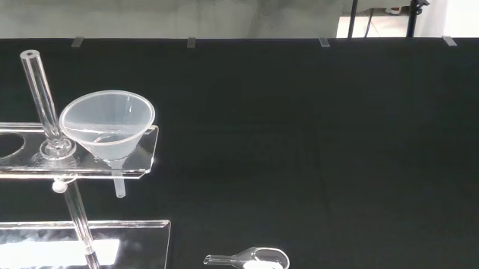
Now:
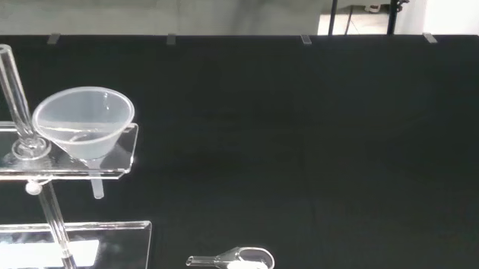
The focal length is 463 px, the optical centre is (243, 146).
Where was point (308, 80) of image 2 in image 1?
[325, 83]
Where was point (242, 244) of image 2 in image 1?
[258, 244]
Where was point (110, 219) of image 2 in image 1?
[131, 218]
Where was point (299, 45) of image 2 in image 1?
[317, 49]
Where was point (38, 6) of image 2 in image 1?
[63, 10]
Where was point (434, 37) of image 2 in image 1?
[454, 40]
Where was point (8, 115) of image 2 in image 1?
[36, 117]
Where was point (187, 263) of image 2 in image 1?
[204, 261]
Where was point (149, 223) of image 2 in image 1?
[168, 222]
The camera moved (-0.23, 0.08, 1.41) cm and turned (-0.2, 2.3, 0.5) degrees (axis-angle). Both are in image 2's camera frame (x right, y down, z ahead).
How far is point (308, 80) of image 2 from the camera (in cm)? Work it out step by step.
In image 1: (325, 83)
Lens distortion: small
Corrected for the turn = (325, 83) rotated by (0.2, -2.3, -0.5) degrees = (305, 81)
Parallax in x = 305 - 308 = -3 px, too small to triangulate
Depth by eye: about 91.0 cm
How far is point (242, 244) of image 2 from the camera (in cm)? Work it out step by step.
In image 1: (258, 244)
Lens distortion: small
Corrected for the turn = (258, 244) rotated by (0.2, -2.3, -0.5) degrees = (240, 242)
Parallax in x = 240 - 242 = -2 px, too small to triangulate
Depth by eye: about 59.9 cm
